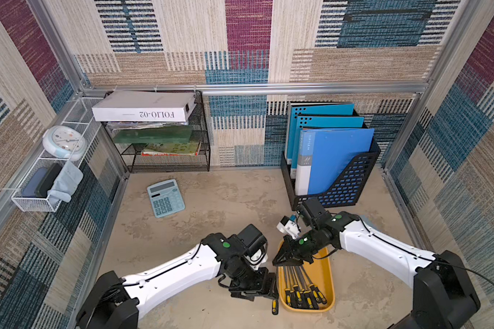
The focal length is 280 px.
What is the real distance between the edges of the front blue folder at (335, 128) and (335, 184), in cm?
19.7
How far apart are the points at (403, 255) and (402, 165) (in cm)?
79.8
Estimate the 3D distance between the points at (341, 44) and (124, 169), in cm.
98.6
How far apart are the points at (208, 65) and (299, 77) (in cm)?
31.1
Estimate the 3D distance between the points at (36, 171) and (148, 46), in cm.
48.3
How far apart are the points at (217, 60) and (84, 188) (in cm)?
63.8
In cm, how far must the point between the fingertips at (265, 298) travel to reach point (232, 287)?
10.9
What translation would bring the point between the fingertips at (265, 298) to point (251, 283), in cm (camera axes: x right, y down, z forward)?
-4.0, -6.9, -7.9
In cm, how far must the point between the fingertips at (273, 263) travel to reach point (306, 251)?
12.6
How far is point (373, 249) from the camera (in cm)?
54.6
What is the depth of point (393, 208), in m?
1.095
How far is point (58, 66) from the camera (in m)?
0.854
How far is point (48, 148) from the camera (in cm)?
73.3
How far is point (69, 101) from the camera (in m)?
0.898
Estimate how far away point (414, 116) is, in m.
1.042
